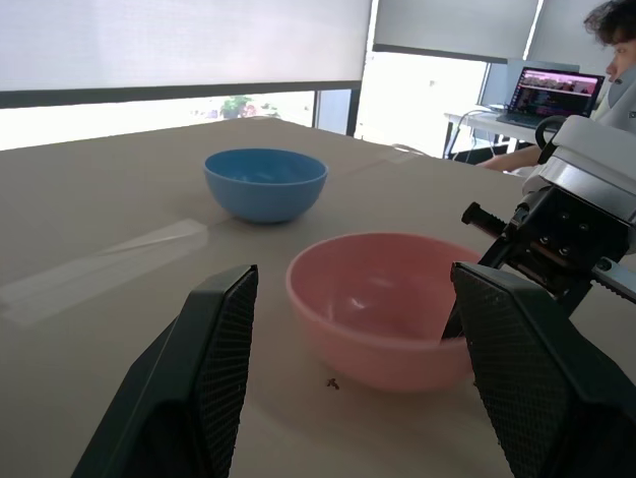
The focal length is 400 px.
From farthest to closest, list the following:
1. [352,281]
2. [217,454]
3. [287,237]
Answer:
[287,237] → [352,281] → [217,454]

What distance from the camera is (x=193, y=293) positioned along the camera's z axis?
81mm

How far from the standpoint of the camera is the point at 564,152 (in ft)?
0.649

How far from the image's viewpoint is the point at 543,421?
0.064 m

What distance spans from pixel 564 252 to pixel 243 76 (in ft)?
3.315

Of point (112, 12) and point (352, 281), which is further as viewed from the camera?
point (112, 12)

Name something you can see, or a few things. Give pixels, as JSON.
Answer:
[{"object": "open laptop", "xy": [556, 96]}, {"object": "person", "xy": [624, 25]}]

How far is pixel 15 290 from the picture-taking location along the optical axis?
1.014 feet

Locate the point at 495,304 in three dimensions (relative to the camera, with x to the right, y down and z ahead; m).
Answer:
(0.036, 0.013, 0.080)

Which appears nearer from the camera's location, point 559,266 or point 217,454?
point 217,454

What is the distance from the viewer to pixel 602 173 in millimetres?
185

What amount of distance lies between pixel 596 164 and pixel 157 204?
425 mm

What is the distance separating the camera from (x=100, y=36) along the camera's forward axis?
786 mm

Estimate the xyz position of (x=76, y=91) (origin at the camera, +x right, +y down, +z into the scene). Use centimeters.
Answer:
(-47.8, -29.3, 79.0)

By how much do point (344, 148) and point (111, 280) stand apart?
55.1 centimetres

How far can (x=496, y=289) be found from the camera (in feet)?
0.263

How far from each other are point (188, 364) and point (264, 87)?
1.150 metres

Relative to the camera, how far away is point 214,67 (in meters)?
0.983
